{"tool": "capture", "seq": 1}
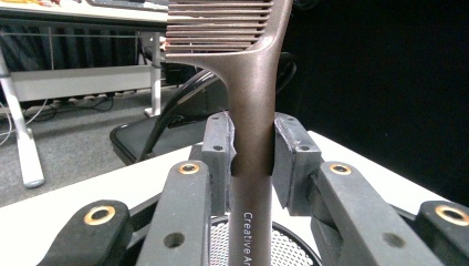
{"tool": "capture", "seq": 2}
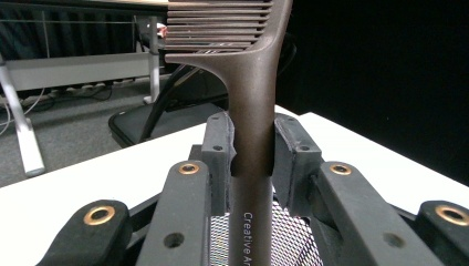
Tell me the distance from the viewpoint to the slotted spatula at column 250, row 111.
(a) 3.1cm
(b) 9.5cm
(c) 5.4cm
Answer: (b) 9.5cm
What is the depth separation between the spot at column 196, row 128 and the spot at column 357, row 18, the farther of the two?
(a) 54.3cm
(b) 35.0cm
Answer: (a) 54.3cm
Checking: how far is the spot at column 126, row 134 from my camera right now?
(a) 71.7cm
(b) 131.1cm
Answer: (a) 71.7cm
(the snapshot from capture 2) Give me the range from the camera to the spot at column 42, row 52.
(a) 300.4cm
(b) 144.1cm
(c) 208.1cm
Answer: (b) 144.1cm
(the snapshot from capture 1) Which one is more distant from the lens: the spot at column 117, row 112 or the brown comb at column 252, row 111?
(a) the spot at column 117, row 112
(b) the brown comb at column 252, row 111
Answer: (a) the spot at column 117, row 112
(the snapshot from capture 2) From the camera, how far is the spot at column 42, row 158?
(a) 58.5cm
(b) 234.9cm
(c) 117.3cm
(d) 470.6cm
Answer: (c) 117.3cm
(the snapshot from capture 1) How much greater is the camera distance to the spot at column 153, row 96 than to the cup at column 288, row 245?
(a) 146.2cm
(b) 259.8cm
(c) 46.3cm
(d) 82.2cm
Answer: (a) 146.2cm
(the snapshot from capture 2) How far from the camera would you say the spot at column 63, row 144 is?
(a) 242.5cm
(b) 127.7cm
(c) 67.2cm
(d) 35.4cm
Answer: (b) 127.7cm
